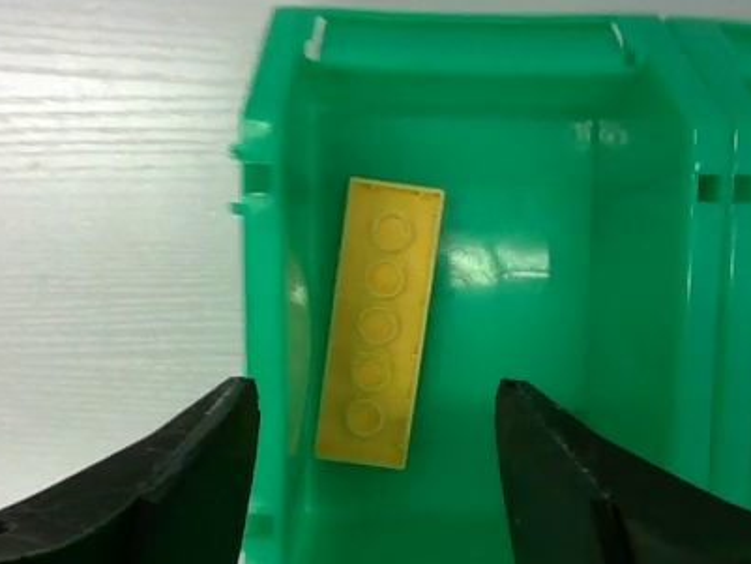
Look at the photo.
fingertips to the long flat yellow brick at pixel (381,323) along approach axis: 70 mm
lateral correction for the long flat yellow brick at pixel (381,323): 2 mm to the right
